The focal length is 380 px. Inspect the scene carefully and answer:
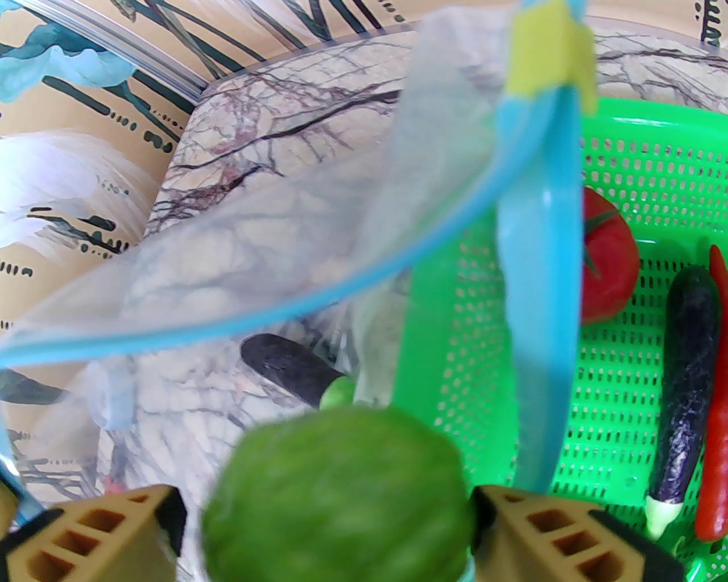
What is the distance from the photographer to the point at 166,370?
0.41 metres

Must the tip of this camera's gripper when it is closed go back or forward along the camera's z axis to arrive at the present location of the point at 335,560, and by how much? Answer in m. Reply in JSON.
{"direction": "back", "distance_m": 0.026}

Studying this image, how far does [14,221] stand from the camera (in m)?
0.40

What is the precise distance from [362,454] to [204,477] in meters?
0.33

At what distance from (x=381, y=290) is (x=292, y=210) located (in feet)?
0.39

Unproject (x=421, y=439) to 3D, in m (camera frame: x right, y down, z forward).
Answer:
(0.022, 0.034, 0.083)

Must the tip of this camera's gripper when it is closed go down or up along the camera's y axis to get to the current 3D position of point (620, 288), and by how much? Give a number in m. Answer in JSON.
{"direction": "up", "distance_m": 0.052}

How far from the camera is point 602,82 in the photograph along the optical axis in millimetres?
204

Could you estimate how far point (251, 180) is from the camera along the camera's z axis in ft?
1.31

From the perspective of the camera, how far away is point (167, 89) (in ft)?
1.84

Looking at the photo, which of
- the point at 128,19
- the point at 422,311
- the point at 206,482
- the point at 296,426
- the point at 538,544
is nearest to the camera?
the point at 538,544

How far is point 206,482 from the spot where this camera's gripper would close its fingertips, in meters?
0.31

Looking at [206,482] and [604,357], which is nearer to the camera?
[604,357]

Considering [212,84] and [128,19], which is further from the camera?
[212,84]

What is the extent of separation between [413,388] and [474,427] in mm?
69

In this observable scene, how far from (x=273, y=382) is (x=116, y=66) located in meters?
0.57

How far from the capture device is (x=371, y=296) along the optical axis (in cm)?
28.4

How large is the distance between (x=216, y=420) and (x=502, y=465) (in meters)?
0.26

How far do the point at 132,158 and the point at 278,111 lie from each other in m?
0.30

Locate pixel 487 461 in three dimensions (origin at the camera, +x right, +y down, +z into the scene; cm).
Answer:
(9.7, 10.1, 20.1)

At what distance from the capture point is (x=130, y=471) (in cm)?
42.0

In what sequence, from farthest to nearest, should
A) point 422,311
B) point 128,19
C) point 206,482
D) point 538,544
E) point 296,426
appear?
point 128,19 > point 206,482 > point 422,311 > point 296,426 > point 538,544

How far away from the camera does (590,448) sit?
16.9 centimetres

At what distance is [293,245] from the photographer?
1.077 ft

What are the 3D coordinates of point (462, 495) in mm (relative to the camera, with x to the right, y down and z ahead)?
(32, 47, 77)

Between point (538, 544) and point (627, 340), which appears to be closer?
point (538, 544)

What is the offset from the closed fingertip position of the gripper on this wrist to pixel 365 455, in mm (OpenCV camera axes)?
(6, -14, -13)
